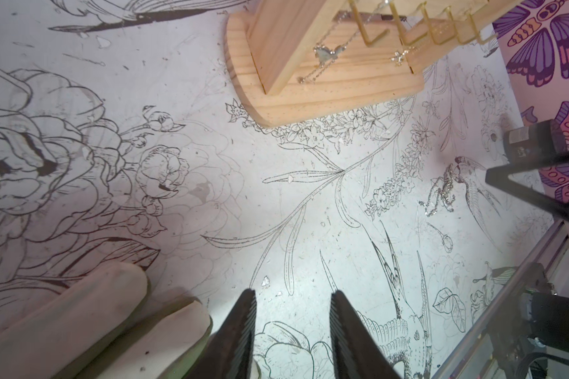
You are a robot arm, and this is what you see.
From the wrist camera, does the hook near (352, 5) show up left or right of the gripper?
right
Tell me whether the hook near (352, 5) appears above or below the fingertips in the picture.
above
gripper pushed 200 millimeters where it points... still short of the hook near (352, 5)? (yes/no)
no
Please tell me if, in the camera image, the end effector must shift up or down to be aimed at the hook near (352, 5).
up
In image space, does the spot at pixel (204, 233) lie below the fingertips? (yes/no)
no
